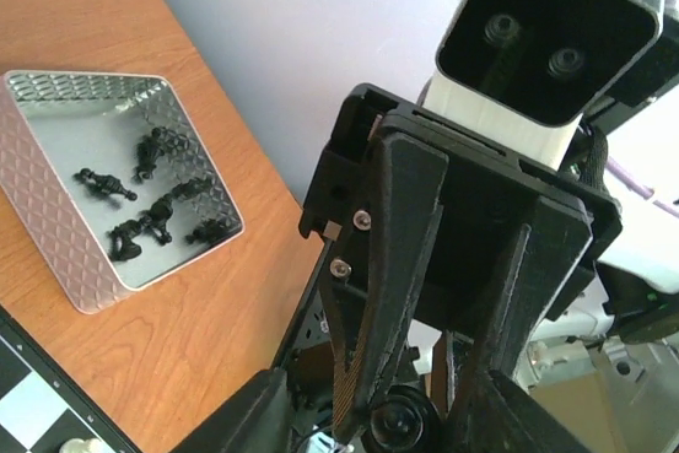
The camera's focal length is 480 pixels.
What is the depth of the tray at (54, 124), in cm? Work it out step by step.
Real size ≈ 18.5 cm
Opposite edges: (49, 71), (164, 276)
Size in pixels = √((164 − 49)² + (276 − 71)²) = 235 px
Depth = focal length × real size / size in pixels = 480 × 18.5 / 235 = 37.8 cm
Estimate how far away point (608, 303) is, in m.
0.439
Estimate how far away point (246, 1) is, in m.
0.665
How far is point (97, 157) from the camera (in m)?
0.414
